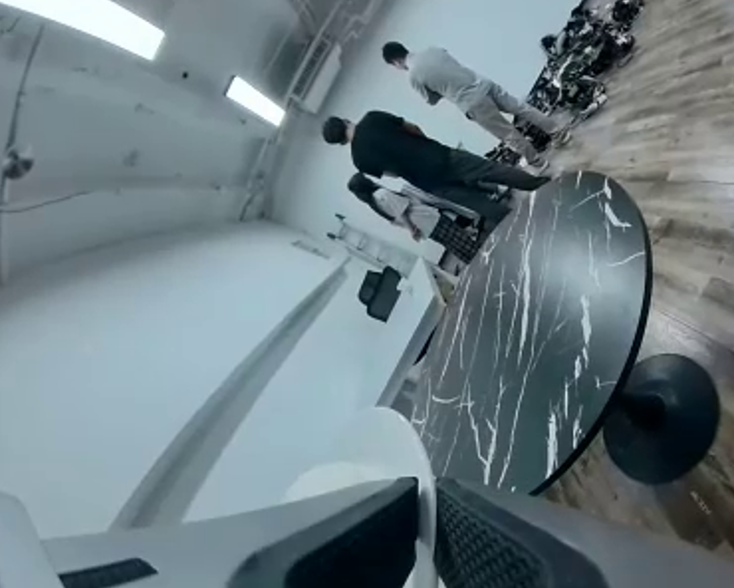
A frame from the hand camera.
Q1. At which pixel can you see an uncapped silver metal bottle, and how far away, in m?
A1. This photo doesn't show any uncapped silver metal bottle.

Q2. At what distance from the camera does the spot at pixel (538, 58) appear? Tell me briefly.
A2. The spot at pixel (538, 58) has a depth from the camera of 3.60 meters.

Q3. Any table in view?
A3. Yes.

